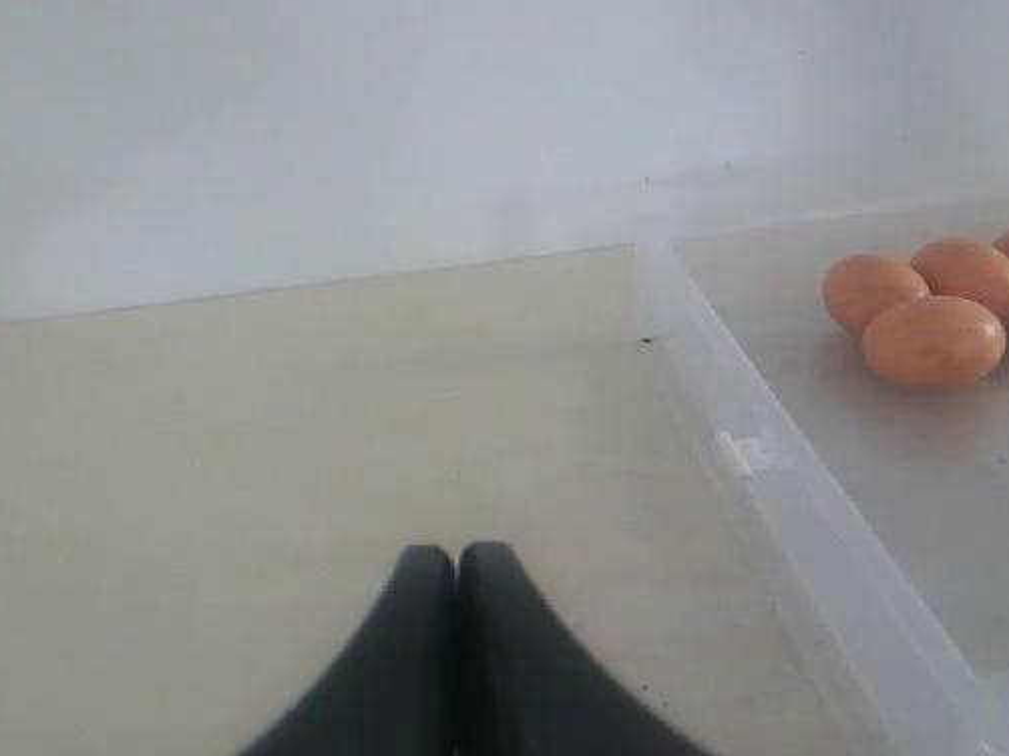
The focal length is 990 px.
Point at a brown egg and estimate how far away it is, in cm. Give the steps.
Pixel: (935, 342)
Endpoints: (934, 296), (934, 387)
Size in pixels = 387 − 296 = 91 px
Actual size ≈ 3.3 cm
Distance = focal length × actual size ÷ size in pixels = 990 × 3.3 ÷ 91 = 35.9 cm
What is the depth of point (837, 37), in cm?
46.4
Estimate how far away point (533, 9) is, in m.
0.447
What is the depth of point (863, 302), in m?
0.379
